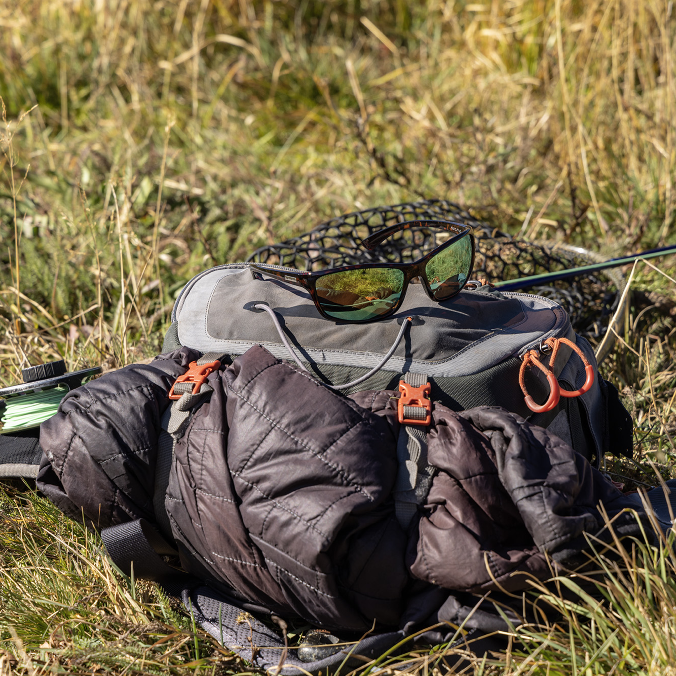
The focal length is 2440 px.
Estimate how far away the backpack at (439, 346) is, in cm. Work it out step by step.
Edges: (176, 299), (631, 423)
Real span ≈ 32.9 cm
Span in the image = √((631 - 176)² + (423 - 299)²) = 472 px
Distance from the camera = focal length × real span / span in the image = 2440 × 32.9 / 472 = 170.1 cm
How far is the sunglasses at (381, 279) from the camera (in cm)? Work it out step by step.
Edges: (275, 278), (467, 226)
Real span ≈ 13.9 cm
Span in the image = √((467 - 275)² + (278 - 226)²) = 199 px
Distance from the camera = focal length × real span / span in the image = 2440 × 13.9 / 199 = 170.4 cm
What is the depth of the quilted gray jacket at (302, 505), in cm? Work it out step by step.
Edges: (78, 392), (637, 532)
Real span ≈ 38.2 cm
Span in the image = √((637 - 78)² + (532 - 392)²) = 576 px
Distance from the camera = focal length × real span / span in the image = 2440 × 38.2 / 576 = 161.8 cm
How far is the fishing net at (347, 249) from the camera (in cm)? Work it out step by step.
Edges: (254, 251), (605, 332)
Real span ≈ 29.2 cm
Span in the image = √((605 - 254)² + (332 - 251)²) = 360 px
Distance from the camera = focal length × real span / span in the image = 2440 × 29.2 / 360 = 197.9 cm
